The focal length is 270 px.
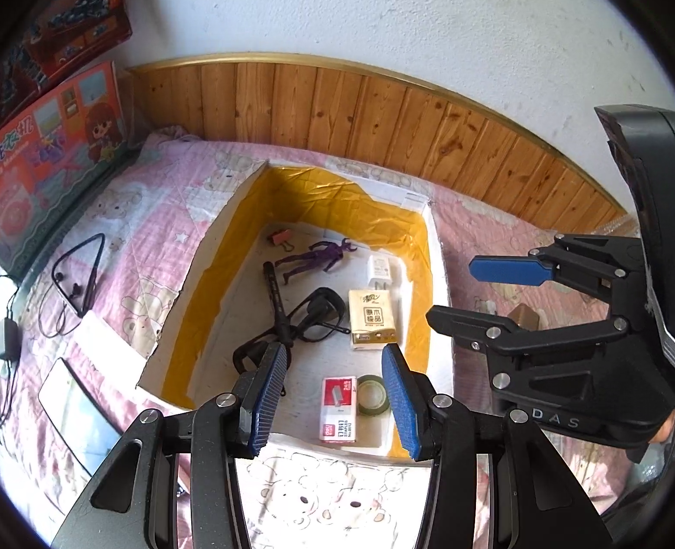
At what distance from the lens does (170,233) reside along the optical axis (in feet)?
1.206

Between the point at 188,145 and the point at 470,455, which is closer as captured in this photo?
the point at 470,455

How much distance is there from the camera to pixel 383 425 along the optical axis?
25.8 centimetres

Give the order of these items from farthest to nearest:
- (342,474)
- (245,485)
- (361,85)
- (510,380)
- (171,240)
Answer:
(361,85) → (171,240) → (342,474) → (245,485) → (510,380)

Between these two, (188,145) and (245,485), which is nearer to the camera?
(245,485)

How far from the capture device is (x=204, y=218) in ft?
1.304

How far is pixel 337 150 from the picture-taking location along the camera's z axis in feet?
1.863

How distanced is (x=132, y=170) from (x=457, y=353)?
0.741 metres

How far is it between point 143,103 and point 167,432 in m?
0.785

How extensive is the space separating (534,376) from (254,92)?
0.637 m

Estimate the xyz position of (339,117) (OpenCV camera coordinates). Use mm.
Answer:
(6, -337, 503)

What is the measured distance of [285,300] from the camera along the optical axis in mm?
335

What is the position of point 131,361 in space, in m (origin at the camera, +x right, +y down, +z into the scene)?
(-0.247, 0.104, 0.238)

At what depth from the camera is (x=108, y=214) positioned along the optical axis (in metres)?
0.365

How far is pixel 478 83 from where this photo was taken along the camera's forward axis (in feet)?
1.273

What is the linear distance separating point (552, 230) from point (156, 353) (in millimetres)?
930

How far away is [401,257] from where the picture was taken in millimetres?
401

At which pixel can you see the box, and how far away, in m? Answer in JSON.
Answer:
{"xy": [439, 271], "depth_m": 0.255}
